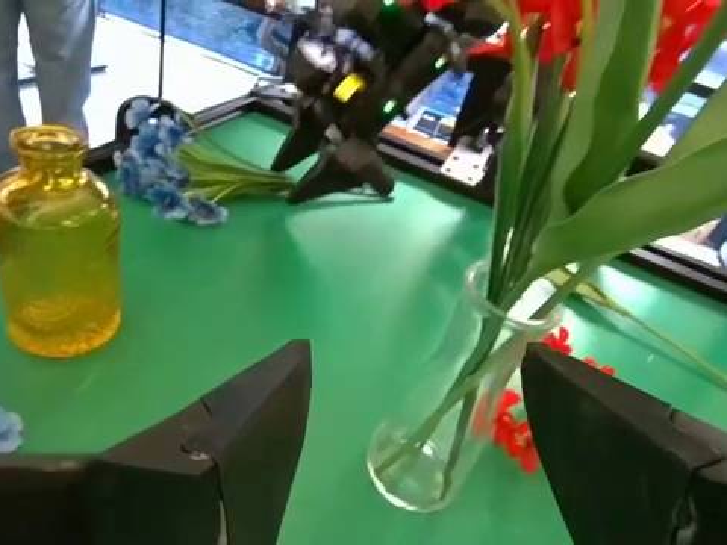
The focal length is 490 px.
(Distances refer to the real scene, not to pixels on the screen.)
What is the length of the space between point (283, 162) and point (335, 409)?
291 millimetres

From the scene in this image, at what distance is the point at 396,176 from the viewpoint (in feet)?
2.25

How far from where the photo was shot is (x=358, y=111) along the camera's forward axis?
436 mm

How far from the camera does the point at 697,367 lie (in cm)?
50.4

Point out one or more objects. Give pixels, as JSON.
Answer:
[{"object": "clear vase", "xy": [436, 439]}]

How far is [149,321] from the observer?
1.141 feet

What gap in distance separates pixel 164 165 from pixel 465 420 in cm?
36.9

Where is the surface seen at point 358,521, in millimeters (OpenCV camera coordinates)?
(-3, 140, 272)

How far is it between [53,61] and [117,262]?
4.961 feet

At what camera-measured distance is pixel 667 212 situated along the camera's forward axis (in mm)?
136

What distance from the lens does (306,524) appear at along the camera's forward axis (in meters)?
0.26

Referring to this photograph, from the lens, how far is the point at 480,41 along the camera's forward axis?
43.2 centimetres

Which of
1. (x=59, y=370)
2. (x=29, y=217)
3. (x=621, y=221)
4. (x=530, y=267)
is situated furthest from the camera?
(x=59, y=370)

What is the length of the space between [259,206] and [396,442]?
0.996 ft

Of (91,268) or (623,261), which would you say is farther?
(623,261)

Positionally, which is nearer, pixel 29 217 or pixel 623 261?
pixel 29 217

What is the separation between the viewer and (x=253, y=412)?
72mm

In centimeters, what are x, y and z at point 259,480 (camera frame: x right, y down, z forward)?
(-1.6, 3.3, 7.6)
